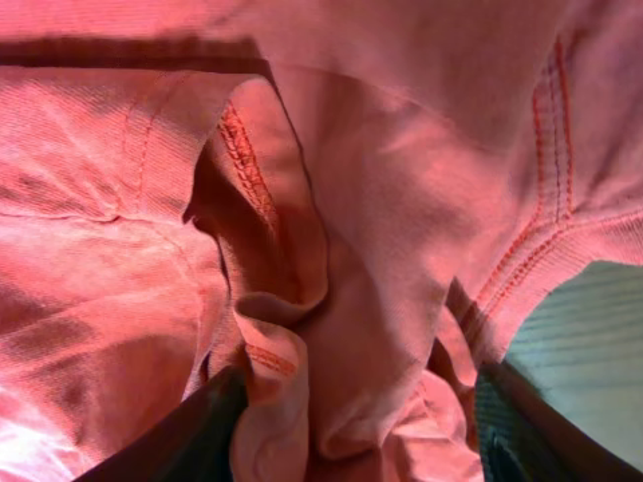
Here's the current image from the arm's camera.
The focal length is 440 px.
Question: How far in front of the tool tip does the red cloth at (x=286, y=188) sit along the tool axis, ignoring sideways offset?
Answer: 1.6 in

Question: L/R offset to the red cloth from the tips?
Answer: Left 0.8 in

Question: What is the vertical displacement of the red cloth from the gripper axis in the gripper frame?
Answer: Up 1.4 in

